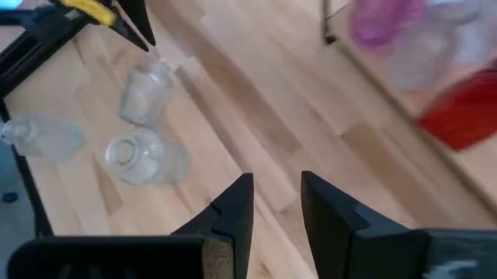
The lateral shift required before the jaws line up with the pink vase located at (380, 16) is 11.4 centimeters to the right.
To bring the jaws onto the pink vase located at (380, 16) vertically in the wrist view, the gripper should travel 8.3 centimeters up.
